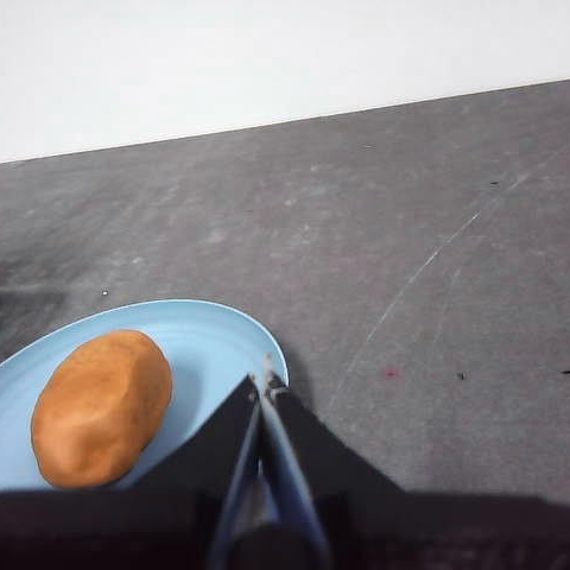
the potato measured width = 5.7 cm.
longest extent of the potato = 8.4 cm.
